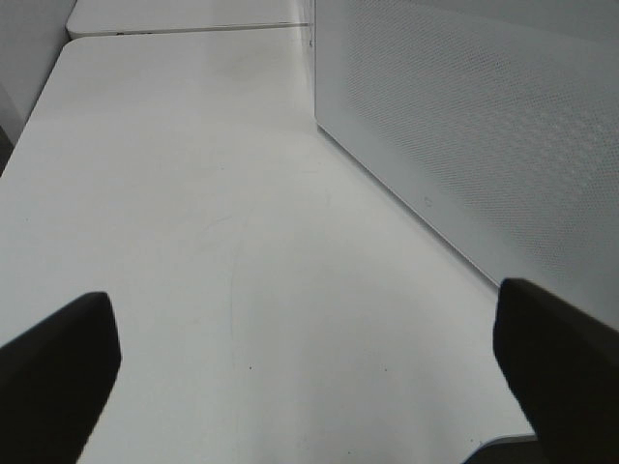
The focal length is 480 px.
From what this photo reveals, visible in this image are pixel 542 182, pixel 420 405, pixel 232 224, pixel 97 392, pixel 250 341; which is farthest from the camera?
pixel 232 224

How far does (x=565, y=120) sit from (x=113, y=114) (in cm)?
49.0

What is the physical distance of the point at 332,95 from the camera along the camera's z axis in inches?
19.47

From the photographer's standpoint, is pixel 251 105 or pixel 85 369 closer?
pixel 85 369

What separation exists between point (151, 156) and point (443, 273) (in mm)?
332

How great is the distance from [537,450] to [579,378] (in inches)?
11.37

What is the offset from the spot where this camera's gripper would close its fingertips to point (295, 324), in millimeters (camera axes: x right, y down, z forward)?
(-10, 61, 270)

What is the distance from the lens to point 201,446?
33.3 cm

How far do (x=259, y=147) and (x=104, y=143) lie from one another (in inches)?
6.95

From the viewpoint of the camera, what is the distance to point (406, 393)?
0.35 metres

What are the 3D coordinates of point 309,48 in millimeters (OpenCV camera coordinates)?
(2, -224, 662)

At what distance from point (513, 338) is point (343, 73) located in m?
0.39

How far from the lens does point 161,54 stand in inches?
26.15

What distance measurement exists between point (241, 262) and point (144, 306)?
89mm

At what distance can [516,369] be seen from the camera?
0.11 m

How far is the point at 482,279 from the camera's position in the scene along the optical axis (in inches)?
16.27

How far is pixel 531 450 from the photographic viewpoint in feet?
1.07

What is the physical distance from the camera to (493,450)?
1.069ft

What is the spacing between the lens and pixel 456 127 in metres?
0.36

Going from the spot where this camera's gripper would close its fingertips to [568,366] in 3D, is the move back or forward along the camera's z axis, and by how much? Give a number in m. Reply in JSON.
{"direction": "back", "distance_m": 0.027}

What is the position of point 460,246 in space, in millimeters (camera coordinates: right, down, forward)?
(136, 32, 424)

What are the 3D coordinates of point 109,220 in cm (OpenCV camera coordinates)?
(-19.3, 1.0, 46.8)

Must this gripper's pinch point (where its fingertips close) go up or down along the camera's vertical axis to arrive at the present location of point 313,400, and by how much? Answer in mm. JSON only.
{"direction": "down", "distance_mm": 107}

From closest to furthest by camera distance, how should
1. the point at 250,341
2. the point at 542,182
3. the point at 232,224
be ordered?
the point at 542,182 < the point at 250,341 < the point at 232,224

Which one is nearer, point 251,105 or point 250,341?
point 250,341

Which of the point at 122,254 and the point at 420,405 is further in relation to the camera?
the point at 122,254

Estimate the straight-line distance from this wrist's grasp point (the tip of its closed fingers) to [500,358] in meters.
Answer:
0.05
